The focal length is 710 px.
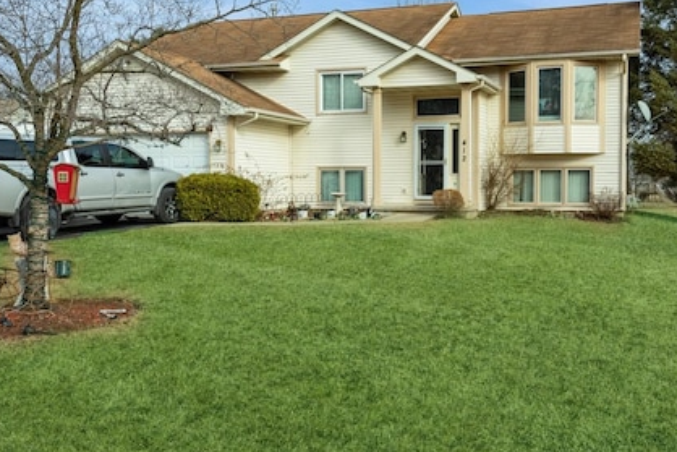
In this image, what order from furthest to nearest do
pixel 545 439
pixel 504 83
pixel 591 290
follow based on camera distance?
pixel 504 83, pixel 591 290, pixel 545 439

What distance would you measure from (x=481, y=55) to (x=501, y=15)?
418 cm

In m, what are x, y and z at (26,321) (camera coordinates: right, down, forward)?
(-2.93, 0.90, 7.04)

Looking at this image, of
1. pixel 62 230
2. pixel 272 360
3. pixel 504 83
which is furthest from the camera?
pixel 504 83

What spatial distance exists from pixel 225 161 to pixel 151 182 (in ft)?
8.47

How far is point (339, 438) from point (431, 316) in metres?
2.89

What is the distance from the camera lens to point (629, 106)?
68.7 ft

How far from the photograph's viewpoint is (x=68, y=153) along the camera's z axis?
12655 millimetres

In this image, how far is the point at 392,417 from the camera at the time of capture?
498cm

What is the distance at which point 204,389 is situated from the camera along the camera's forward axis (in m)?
5.49

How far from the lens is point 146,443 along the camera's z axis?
469 centimetres

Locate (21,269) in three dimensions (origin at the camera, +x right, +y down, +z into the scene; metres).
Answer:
(-3.14, 0.43, 7.40)

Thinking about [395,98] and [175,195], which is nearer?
[175,195]

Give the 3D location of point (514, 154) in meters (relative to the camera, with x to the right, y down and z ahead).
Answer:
(4.43, -1.80, 17.65)

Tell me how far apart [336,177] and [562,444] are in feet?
48.6

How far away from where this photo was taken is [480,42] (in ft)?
61.6

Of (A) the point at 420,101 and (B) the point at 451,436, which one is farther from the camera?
(A) the point at 420,101

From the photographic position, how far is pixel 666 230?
16.2 m

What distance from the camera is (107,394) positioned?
5.41 metres

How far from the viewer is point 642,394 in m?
5.30

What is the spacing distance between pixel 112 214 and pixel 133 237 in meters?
2.34

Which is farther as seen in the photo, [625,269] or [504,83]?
[504,83]

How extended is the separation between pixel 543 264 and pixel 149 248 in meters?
5.73
